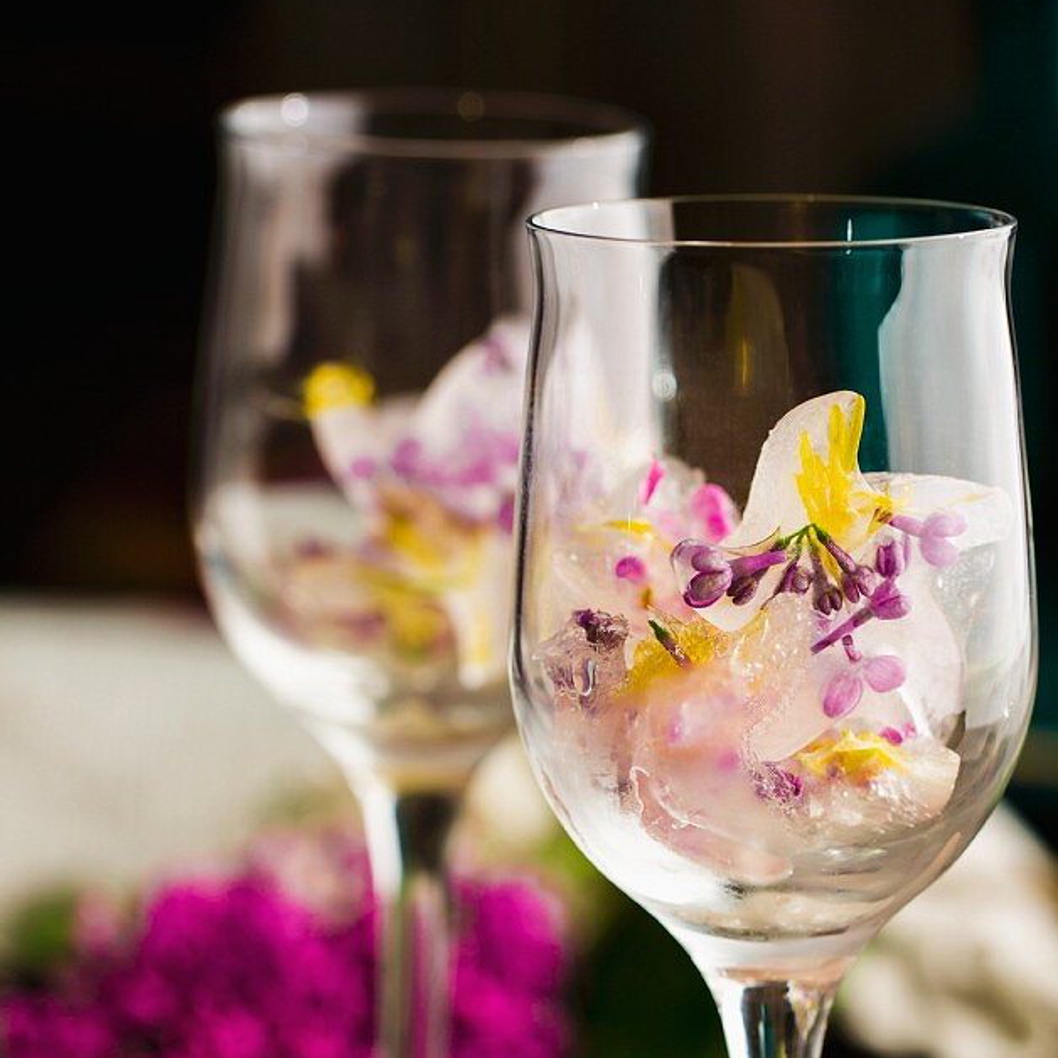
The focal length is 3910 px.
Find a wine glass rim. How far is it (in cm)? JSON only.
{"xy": [887, 204], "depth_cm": 49.3}
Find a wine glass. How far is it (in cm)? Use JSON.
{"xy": [770, 642], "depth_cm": 46.2}
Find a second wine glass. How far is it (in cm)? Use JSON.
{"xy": [386, 656], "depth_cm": 59.9}
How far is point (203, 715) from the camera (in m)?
0.81
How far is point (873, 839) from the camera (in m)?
0.47
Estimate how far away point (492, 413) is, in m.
0.59
